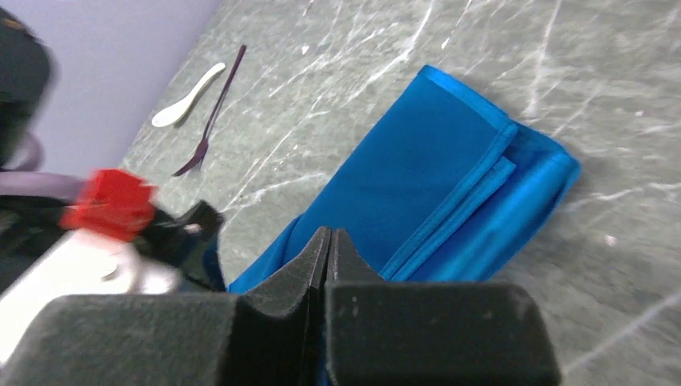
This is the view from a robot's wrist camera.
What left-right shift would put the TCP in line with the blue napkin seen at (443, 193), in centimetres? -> Roughly 6.9 cm to the right.
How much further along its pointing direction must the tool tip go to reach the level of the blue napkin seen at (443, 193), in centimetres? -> The blue napkin seen at (443, 193) is 6.4 cm ahead.
